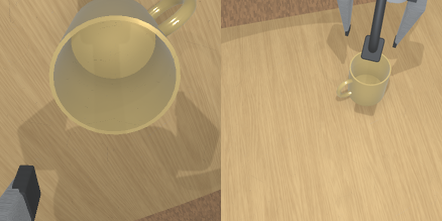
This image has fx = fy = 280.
Estimate depth: the mug located at <118, 64>. Round it. 11 inches
Could you check which is nearer to the camera, the spot at pixel <49, 193> or the spot at pixel <108, 48>? the spot at pixel <108, 48>
Depth ordering question: the spot at pixel <0, 53> in front of the spot at pixel <160, 168> relative to the camera? Yes or no? yes
What's the depth of the spot at pixel <136, 155> in this frame? Round it. 14 inches
What's the range from the camera to the spot at pixel <120, 173>? Round it. 14 inches
The spot at pixel <161, 157> is how far from the camera? Round it. 14 inches
Calculate the distance from the mug located at <118, 64> to the spot at pixel <160, 168>. Round it. 6 inches
Length of the straight line joining the spot at pixel <120, 173> and the spot at pixel <108, 48>? Round it. 7 inches
